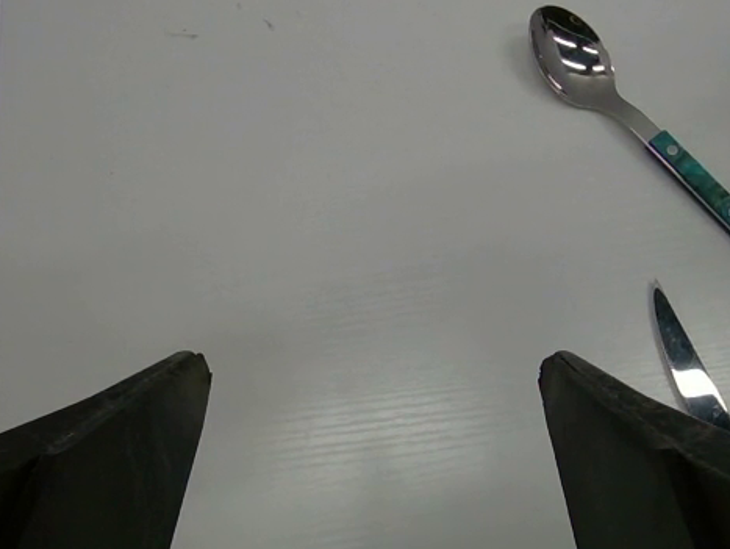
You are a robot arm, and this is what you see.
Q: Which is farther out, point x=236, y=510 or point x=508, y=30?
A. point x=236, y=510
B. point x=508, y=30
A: B
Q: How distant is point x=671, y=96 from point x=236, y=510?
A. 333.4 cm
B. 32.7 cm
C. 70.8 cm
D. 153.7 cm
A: B
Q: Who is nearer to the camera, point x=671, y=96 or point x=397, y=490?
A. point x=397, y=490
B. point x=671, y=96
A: A
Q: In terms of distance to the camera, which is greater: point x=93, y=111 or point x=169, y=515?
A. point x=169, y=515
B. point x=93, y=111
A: B
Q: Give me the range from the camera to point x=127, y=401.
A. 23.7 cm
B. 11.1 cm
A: B
